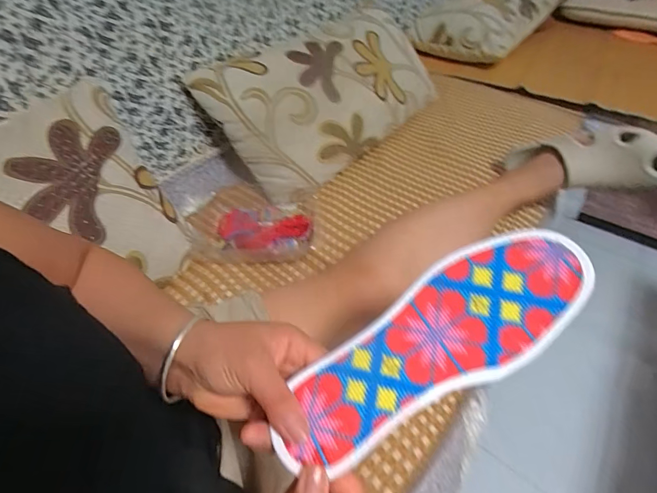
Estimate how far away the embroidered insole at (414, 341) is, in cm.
25.6
